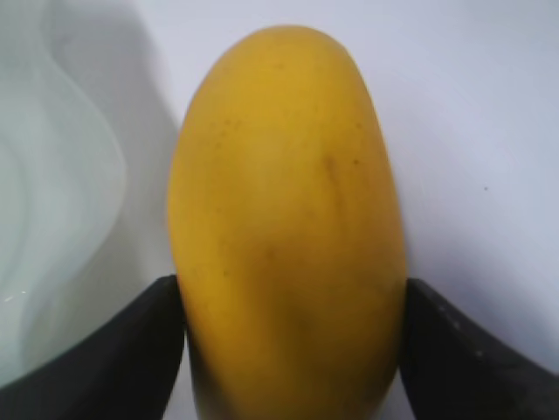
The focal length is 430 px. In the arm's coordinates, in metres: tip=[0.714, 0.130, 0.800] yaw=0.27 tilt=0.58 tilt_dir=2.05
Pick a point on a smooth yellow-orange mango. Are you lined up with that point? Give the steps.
Smooth yellow-orange mango: at (286, 228)
Going straight down, the gripper lands at: (287, 308)
Error right in the image ≈ 0.005 m
Error up in the image ≈ 0.017 m
Image right, in the arm's axes = (cos(yaw), sin(yaw)) = (cos(0.27), sin(0.27)) = (0.964, 0.267)
Image up, in the arm's axes = (-sin(yaw), cos(yaw)) = (-0.267, 0.964)
Move = error right * image right + error up * image up = 0.005 * (0.964, 0.267) + 0.017 * (-0.267, 0.964) = (0.000, 0.018) m
Target = tip + move = (0.714, 0.130) + (0.000, 0.018) = (0.714, 0.148) m
Distance to move = sqrt(0.000^2 + 0.018^2) = 0.018 m
Lined up (within 0.02 m)? 0.018 < 0.02, so yes
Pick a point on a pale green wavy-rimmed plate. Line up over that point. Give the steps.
Pale green wavy-rimmed plate: at (52, 192)
Going straight down, the gripper lands at: (287, 308)
Error right in the image ≈ -0.095 m
Error up in the image ≈ 0.040 m
Image right, in the arm's axes = (cos(yaw), sin(yaw)) = (cos(0.27), sin(0.27)) = (0.964, 0.267)
Image up, in the arm's axes = (-sin(yaw), cos(yaw)) = (-0.267, 0.964)
Move = error right * image right + error up * image up = -0.095 * (0.964, 0.267) + 0.040 * (-0.267, 0.964) = (-0.102, 0.013) m
Target = tip + move = (0.714, 0.130) + (-0.102, 0.013) = (0.612, 0.143) m
Distance to move = sqrt((-0.102)^2 + 0.013^2) = 0.103 m
Lined up before moving (within 0.02 m)? 0.103 >= 0.02, so no
